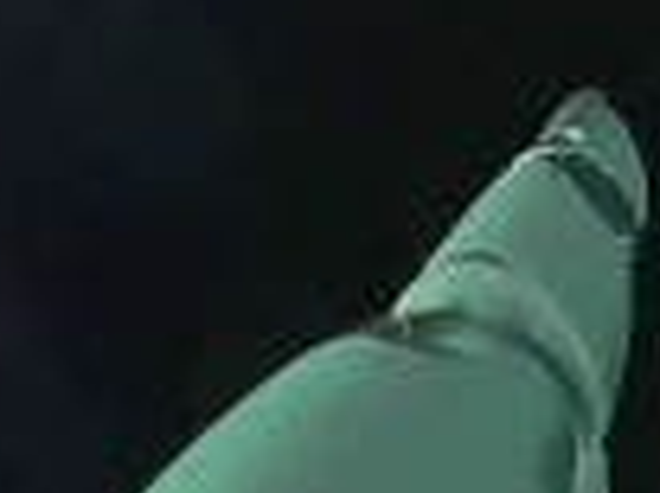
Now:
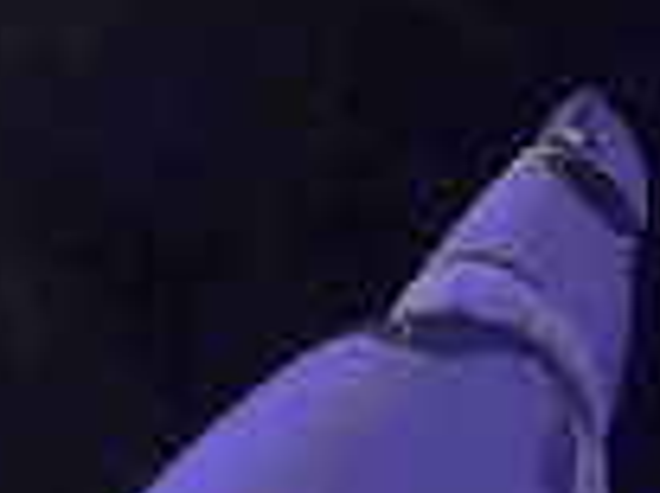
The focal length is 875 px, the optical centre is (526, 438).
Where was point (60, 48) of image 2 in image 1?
[54, 57]
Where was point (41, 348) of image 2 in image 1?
[33, 359]
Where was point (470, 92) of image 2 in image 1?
[463, 104]
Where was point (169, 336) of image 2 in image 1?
[161, 347]
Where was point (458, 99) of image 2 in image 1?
[450, 110]
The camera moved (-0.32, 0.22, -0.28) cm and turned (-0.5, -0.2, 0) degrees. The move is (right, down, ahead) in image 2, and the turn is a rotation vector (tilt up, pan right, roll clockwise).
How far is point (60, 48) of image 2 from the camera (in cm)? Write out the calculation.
Same point in image 1: (54, 57)
Lens distortion: too large to triangulate
Estimated depth ≈ 89.6 cm
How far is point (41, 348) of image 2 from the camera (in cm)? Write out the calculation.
Same point in image 1: (33, 359)
Lens distortion: too large to triangulate
Estimated depth ≈ 81.8 cm
